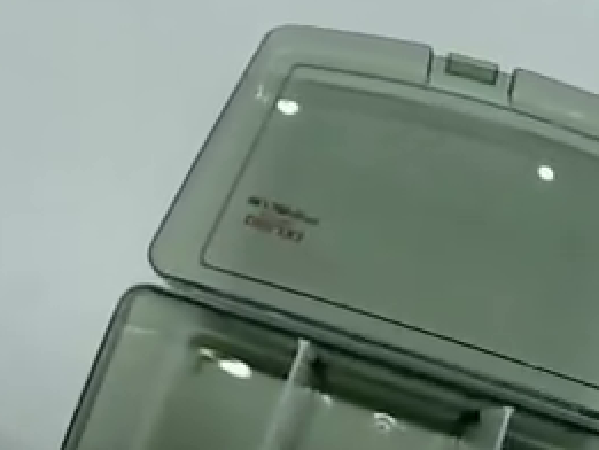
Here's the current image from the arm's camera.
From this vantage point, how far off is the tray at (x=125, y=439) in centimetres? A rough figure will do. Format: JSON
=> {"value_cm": 14}
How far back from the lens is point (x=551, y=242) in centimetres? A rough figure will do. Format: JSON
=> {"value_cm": 15}
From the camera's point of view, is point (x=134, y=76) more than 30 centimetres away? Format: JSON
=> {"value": false}
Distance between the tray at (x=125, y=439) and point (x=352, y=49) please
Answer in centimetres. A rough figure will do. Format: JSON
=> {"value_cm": 17}
